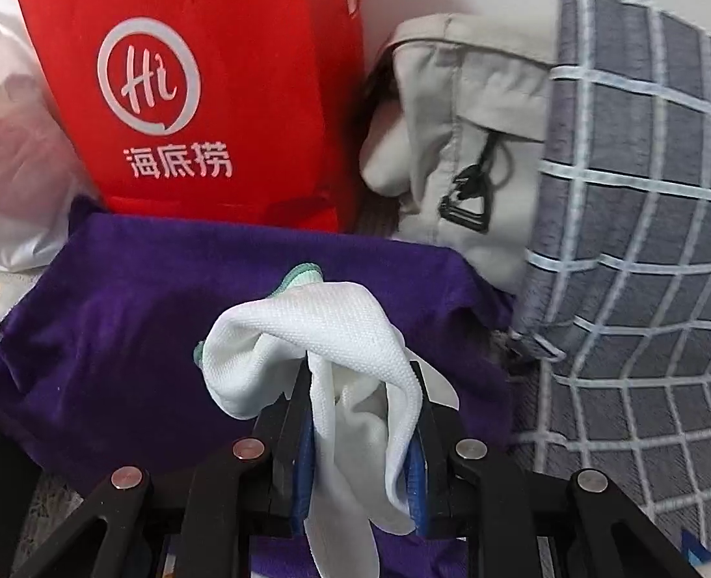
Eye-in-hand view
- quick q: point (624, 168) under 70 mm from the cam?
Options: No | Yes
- No
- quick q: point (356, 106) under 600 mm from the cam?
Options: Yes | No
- Yes
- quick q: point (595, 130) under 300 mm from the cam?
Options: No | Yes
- Yes
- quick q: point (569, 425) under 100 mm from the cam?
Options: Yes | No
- No
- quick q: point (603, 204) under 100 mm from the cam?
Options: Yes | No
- No
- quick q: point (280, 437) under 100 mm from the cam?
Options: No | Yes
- Yes
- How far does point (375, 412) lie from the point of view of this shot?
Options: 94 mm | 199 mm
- 94 mm
